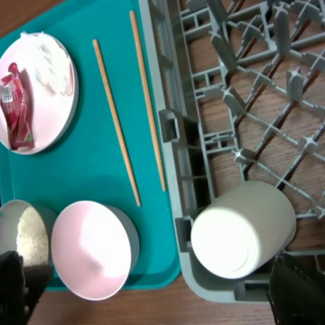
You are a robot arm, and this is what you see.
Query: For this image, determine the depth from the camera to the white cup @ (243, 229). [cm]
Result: 21.1 cm
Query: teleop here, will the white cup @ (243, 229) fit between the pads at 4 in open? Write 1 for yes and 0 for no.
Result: 1
